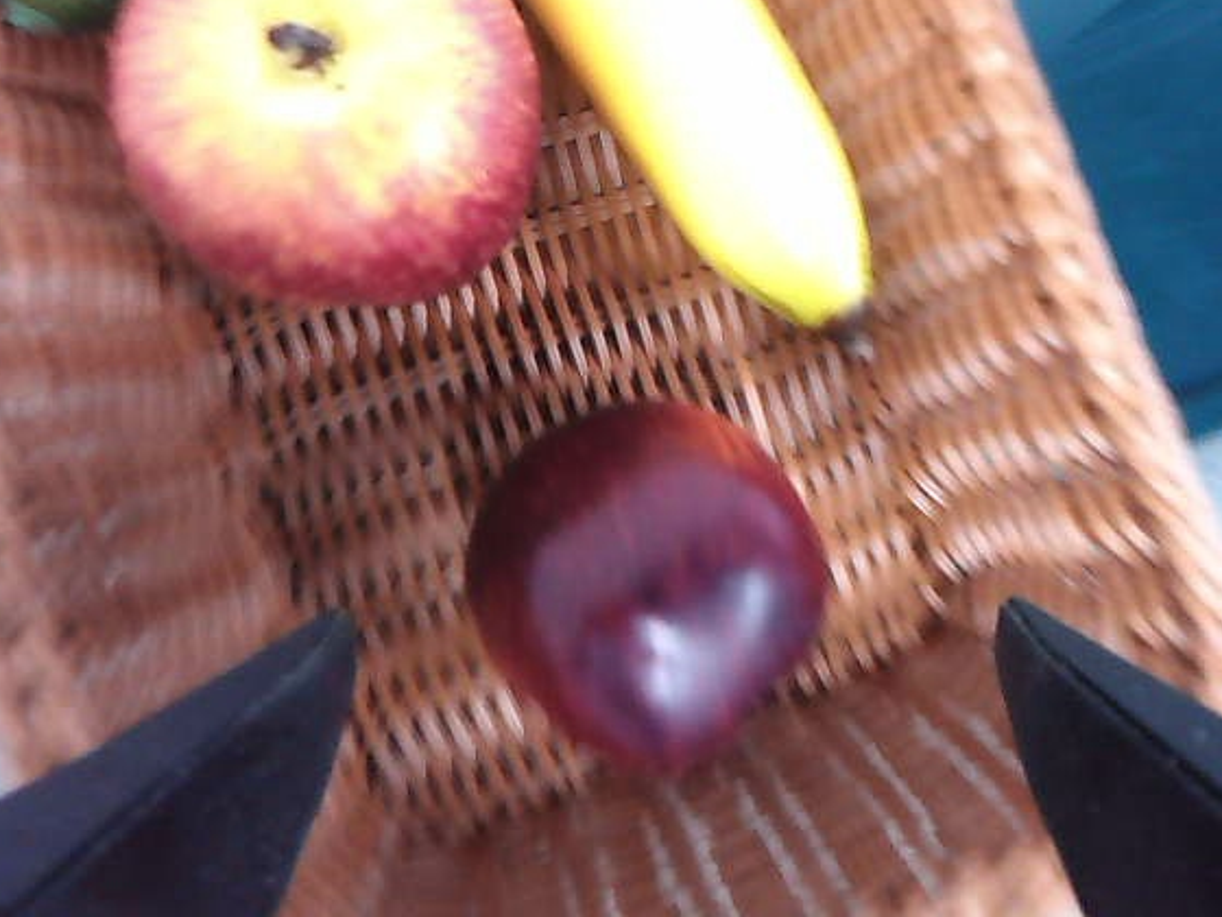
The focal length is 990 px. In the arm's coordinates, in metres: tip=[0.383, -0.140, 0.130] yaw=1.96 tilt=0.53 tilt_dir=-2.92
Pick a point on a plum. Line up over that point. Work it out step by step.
Plum: pixel (649, 579)
Spot straight below the gripper: (668, 617)
Gap right in the picture ≈ -0.003 m
Gap up in the picture ≈ 0.006 m
Picture right, in the arm's axes = (cos(yaw), sin(yaw)) = (cos(1.96), sin(1.96)) = (-0.379, 0.925)
Picture up, in the arm's axes = (-sin(yaw), cos(yaw)) = (-0.925, -0.379)
Move = gap right × picture right + gap up × picture up = -0.003 × (-0.379, 0.925) + 0.006 × (-0.925, -0.379) = (-0.004, -0.005) m
Target = tip + move = (0.383, -0.140) + (-0.004, -0.005) = (0.379, -0.145) m
Distance to move = √((-0.004)² + (-0.005)²) = 0.006 m
Already lined up (within 0.02 m)? 0.006 < 0.02, so yes
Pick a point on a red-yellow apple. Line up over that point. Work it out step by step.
Red-yellow apple: pixel (324, 86)
Spot straight below the gripper: (668, 617)
Gap right in the picture ≈ -0.052 m
Gap up in the picture ≈ 0.080 m
Picture right, in the arm's axes = (cos(yaw), sin(yaw)) = (cos(1.96), sin(1.96)) = (-0.379, 0.925)
Picture up, in the arm's axes = (-sin(yaw), cos(yaw)) = (-0.925, -0.379)
Move = gap right × picture right + gap up × picture up = -0.052 × (-0.379, 0.925) + 0.080 × (-0.925, -0.379) = (-0.054, -0.078) m
Target = tip + move = (0.383, -0.140) + (-0.054, -0.078) = (0.329, -0.218) m
Distance to move = √((-0.054)² + (-0.078)²) = 0.095 m
Already lined up (within 0.02 m)? 0.095 ≥ 0.02, so no
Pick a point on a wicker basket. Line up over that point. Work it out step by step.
Wicker basket: pixel (1011, 415)
Spot straight below the gripper: (668, 617)
Gap right in the picture ≈ 0.070 m
Gap up in the picture ≈ 0.035 m
Picture right, in the arm's axes = (cos(yaw), sin(yaw)) = (cos(1.96), sin(1.96)) = (-0.379, 0.925)
Picture up, in the arm's axes = (-sin(yaw), cos(yaw)) = (-0.925, -0.379)
Move = gap right × picture right + gap up × picture up = 0.070 × (-0.379, 0.925) + 0.035 × (-0.925, -0.379) = (-0.059, 0.051) m
Target = tip + move = (0.383, -0.140) + (-0.059, 0.051) = (0.324, -0.089) m
Distance to move = √((-0.059)² + 0.051²) = 0.078 m
Already lined up (within 0.02 m)? 0.078 ≥ 0.02, so no
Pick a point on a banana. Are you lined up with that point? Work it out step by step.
Banana: pixel (686, 86)
Spot straight below the gripper: (668, 617)
Gap right in the picture ≈ 0.006 m
Gap up in the picture ≈ 0.096 m
Picture right, in the arm's axes = (cos(yaw), sin(yaw)) = (cos(1.96), sin(1.96)) = (-0.379, 0.925)
Picture up, in the arm's axes = (-sin(yaw), cos(yaw)) = (-0.925, -0.379)
Move = gap right × picture right + gap up × picture up = 0.006 × (-0.379, 0.925) + 0.096 × (-0.925, -0.379) = (-0.091, -0.031) m
Target = tip + move = (0.383, -0.140) + (-0.091, -0.031) = (0.292, -0.171) m
Distance to move = √((-0.091)² + (-0.031)²) = 0.096 m
Lined up (within 0.02 m)? 0.096 ≥ 0.02, so no
